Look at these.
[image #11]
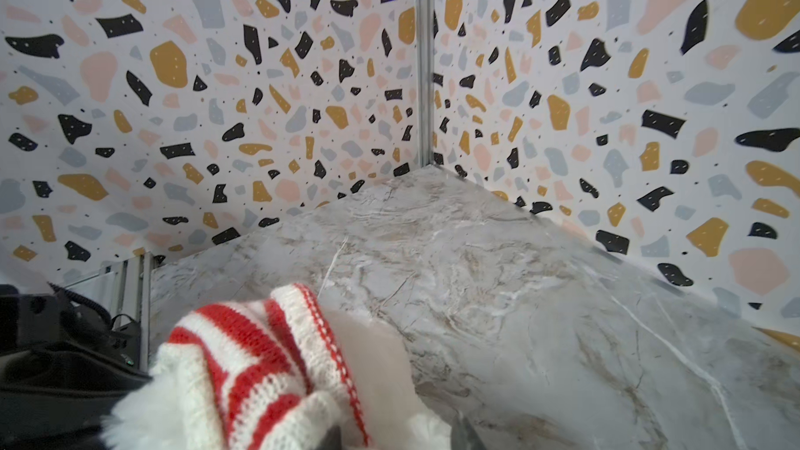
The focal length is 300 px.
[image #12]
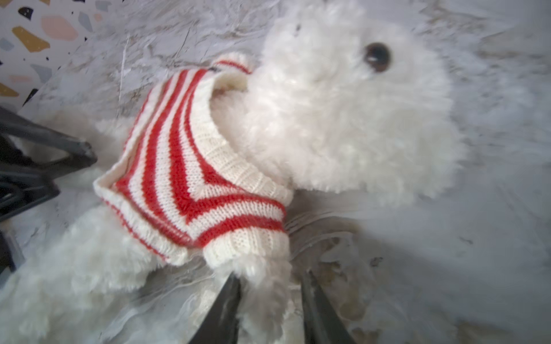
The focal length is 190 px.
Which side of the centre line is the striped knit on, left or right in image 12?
Left.
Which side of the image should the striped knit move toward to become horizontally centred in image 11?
Right.
